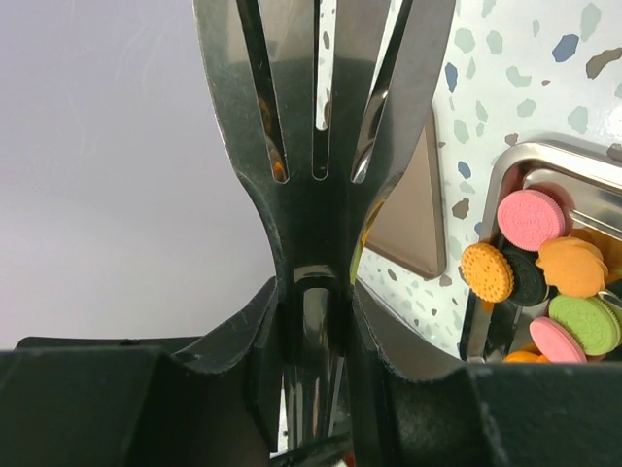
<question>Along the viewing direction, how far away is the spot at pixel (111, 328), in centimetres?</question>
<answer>58 centimeters</answer>
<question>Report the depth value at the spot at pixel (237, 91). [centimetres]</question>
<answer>9 centimeters</answer>
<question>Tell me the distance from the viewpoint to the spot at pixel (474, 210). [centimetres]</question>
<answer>32 centimeters</answer>
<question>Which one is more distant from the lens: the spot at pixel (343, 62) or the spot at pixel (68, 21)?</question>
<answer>the spot at pixel (68, 21)</answer>
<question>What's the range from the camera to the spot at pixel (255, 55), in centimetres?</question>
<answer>9 centimeters</answer>
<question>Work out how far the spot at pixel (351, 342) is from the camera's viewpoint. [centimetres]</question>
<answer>11 centimeters</answer>
